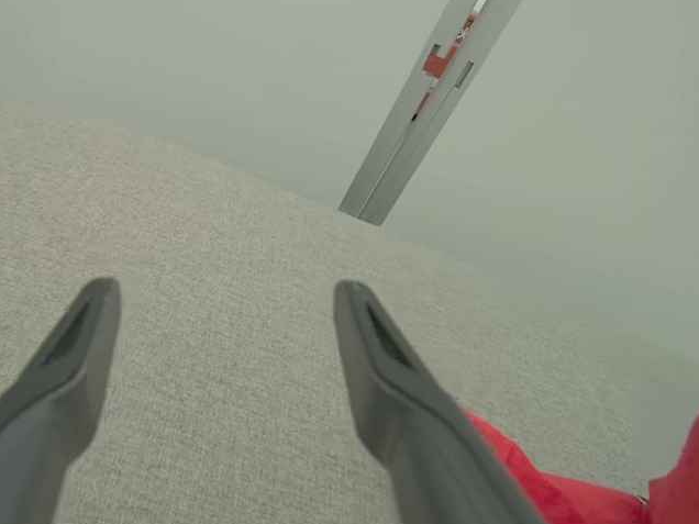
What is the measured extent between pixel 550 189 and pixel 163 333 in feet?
2.300

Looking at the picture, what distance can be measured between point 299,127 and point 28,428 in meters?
0.749

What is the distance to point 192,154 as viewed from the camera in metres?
0.481

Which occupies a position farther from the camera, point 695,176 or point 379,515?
point 695,176

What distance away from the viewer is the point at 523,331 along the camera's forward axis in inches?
17.97

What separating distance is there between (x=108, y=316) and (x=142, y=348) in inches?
6.92

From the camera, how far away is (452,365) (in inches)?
14.39

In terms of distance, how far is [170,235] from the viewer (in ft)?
1.109

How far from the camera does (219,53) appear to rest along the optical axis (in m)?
0.721

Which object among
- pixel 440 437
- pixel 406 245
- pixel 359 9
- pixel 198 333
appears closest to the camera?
pixel 440 437

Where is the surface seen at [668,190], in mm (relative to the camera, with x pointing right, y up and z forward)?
(430, 99, 852)

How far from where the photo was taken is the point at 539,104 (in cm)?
78.2

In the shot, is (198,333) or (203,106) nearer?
(198,333)

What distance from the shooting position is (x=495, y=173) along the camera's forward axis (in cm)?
82.8

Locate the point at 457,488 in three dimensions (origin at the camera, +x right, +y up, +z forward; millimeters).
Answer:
(13, -28, 70)

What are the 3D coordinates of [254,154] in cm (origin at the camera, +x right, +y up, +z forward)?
(-13.9, 16.4, 79.5)

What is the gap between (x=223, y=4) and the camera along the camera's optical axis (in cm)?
69.0

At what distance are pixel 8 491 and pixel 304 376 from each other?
0.778 ft

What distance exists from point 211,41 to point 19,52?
0.294 meters

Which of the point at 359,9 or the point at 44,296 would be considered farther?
the point at 359,9

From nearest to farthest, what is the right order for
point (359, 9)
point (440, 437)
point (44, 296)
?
point (440, 437)
point (44, 296)
point (359, 9)

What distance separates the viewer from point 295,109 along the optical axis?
765 mm

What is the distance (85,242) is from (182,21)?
0.517 m
